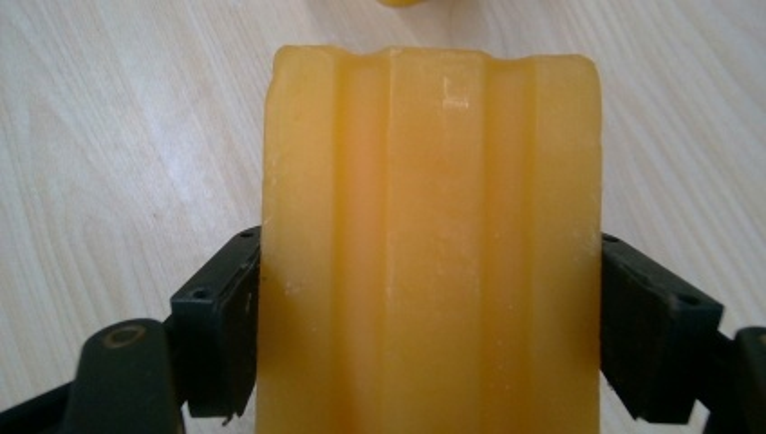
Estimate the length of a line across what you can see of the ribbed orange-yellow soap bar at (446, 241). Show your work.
Actual size ≈ 6.7 cm
Edge pixels: (262, 240), (598, 243)
Size in the image = √((598 − 262)² + (243 − 240)²) = 336 px
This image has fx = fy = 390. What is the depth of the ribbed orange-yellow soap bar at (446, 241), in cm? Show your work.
Distance from the camera = focal length × actual size ÷ size in the image = 390 × 6.7 ÷ 336 = 7.8 cm
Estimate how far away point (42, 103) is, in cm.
15.7
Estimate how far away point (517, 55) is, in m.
0.171
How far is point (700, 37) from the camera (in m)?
0.175
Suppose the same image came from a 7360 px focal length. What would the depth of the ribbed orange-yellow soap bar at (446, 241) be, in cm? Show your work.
Distance from the camera = focal length × actual size ÷ size in the image = 7360 × 6.7 ÷ 336 = 146.8 cm
